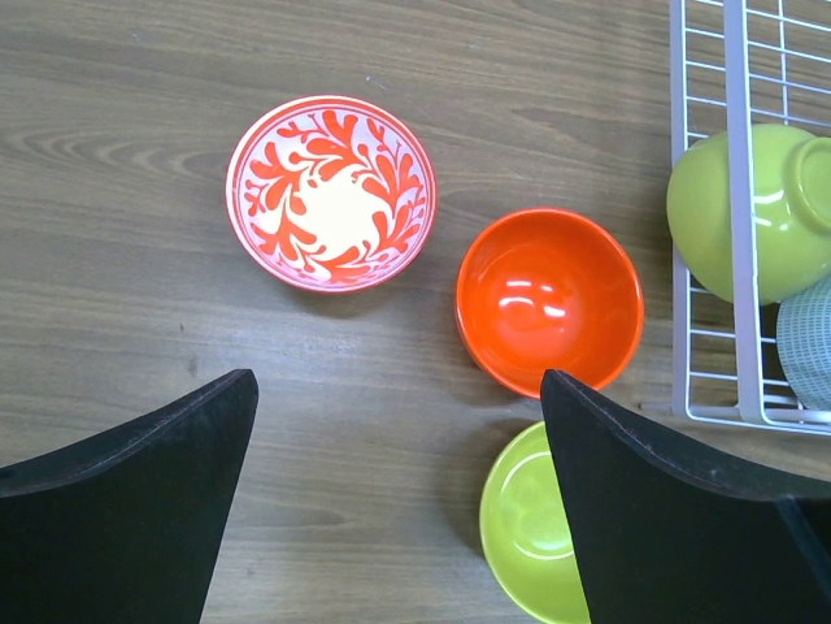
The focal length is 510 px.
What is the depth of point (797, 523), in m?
0.049
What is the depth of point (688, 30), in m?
0.399
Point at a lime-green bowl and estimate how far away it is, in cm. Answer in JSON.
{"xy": [523, 525], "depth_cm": 31.5}
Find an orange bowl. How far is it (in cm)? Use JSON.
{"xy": [549, 295], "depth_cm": 32.0}
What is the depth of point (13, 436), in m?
0.287
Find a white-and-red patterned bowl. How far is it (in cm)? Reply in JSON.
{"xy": [330, 185], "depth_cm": 32.2}
